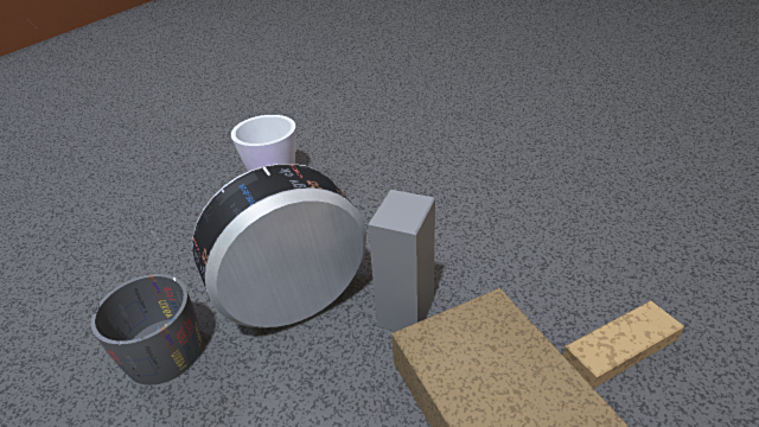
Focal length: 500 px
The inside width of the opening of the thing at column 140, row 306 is 41 mm.
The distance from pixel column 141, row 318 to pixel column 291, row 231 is 104 mm.
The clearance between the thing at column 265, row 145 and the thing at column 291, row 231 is 90 mm.
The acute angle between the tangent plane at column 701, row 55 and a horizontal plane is 0 degrees.
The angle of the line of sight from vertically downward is 52 degrees.
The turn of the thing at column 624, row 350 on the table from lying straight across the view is 27 degrees.
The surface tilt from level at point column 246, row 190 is 14 degrees.
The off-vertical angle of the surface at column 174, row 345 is 3 degrees.
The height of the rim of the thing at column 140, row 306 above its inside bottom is 32 mm.
